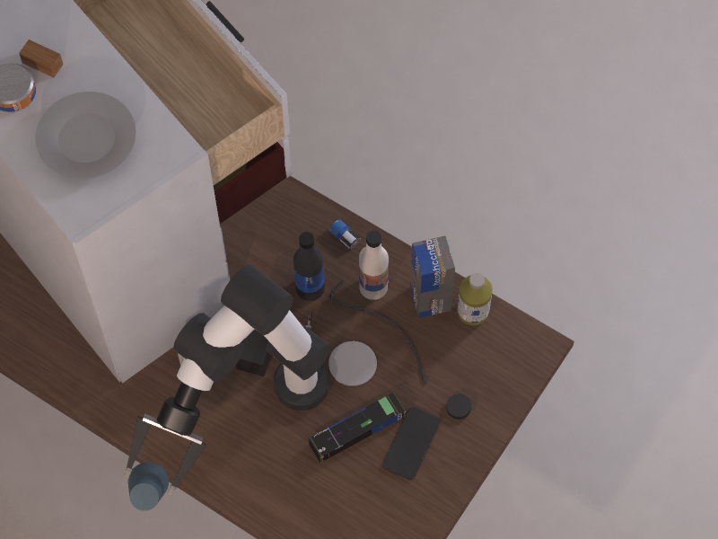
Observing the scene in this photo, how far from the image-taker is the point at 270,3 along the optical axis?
494.9cm

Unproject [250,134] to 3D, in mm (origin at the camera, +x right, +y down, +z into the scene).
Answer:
(-196, -245, 3206)

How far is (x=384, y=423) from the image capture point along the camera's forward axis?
3540 mm

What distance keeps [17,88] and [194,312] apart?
666 millimetres

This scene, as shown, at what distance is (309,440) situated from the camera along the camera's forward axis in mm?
3521

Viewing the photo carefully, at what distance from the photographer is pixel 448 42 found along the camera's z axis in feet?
16.04

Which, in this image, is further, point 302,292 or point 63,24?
point 302,292

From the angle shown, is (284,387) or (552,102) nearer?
(284,387)

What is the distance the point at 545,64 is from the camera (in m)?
4.86

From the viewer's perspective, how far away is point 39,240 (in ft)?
10.95

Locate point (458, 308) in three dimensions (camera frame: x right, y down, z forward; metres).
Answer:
(0.205, 0.081, 3.646)

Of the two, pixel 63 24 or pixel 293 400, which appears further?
pixel 293 400

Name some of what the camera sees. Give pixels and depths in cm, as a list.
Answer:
- plate (85,135): 312.2 cm
- block (40,58): 315.6 cm

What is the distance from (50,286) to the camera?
360.2 cm

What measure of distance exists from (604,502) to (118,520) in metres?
1.19

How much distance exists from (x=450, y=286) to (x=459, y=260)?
3.426 feet

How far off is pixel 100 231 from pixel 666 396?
6.161 feet

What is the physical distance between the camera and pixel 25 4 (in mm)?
3247
